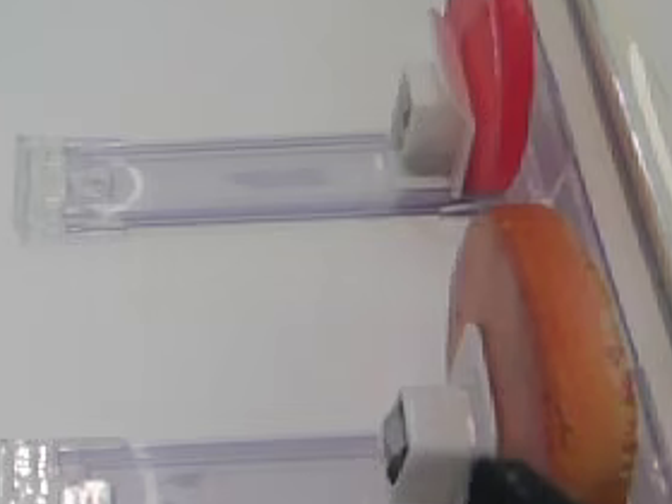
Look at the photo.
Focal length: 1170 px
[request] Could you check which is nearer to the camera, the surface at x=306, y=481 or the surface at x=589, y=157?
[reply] surface at x=306, y=481
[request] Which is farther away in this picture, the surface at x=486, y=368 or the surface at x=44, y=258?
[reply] surface at x=44, y=258
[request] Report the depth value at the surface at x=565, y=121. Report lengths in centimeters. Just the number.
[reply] 41.2
